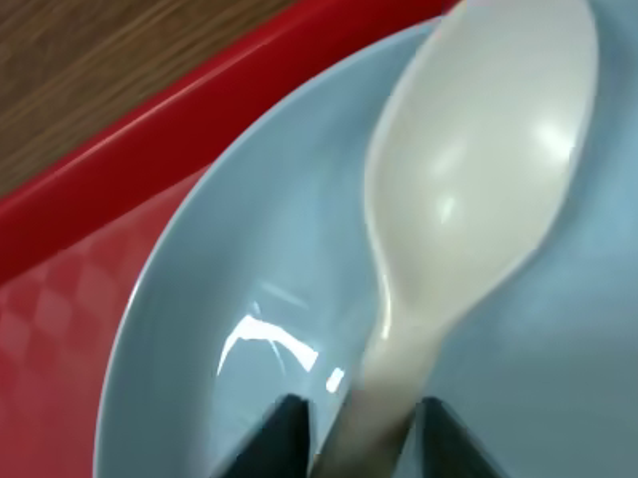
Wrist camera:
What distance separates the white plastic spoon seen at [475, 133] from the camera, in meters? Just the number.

0.086

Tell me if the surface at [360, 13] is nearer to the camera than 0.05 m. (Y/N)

N

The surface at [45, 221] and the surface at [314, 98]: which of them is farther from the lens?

surface at [45, 221]

